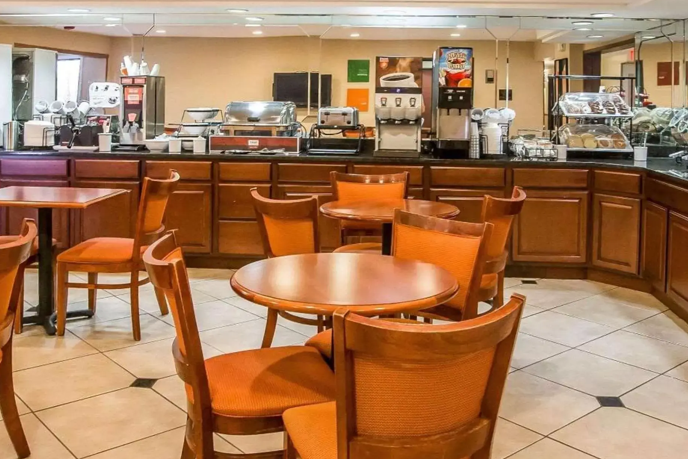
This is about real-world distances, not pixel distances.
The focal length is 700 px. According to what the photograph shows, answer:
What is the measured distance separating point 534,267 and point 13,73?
5.46 meters

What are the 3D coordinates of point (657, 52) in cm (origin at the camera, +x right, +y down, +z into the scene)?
(293, -166, 680)

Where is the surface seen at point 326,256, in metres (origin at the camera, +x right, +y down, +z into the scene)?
(-0.07, 0.11, 2.77)

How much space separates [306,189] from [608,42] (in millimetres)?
3324

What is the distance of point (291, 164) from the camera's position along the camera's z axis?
20.1 feet

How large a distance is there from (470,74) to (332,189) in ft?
6.36

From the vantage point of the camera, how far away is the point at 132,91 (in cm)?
676

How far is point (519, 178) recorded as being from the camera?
19.9 ft

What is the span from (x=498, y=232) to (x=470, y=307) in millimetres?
957

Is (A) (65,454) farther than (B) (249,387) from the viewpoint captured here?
Yes

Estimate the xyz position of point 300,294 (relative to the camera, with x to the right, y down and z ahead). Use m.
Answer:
(-0.13, 0.20, 2.14)

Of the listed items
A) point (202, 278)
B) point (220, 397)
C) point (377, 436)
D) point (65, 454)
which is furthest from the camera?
point (202, 278)

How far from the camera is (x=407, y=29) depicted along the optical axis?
275 inches

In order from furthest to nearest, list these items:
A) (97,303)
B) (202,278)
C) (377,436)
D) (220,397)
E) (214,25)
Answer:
(214,25)
(202,278)
(97,303)
(220,397)
(377,436)

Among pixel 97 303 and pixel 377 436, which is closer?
pixel 377 436

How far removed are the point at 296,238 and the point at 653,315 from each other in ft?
9.44

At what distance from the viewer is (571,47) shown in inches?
274

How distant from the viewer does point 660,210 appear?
5.24 meters

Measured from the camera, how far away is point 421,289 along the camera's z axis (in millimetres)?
2269

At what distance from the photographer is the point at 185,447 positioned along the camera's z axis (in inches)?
97.4

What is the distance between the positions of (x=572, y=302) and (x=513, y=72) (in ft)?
8.73

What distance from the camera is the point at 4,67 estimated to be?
6.77m

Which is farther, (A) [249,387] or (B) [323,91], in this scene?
(B) [323,91]
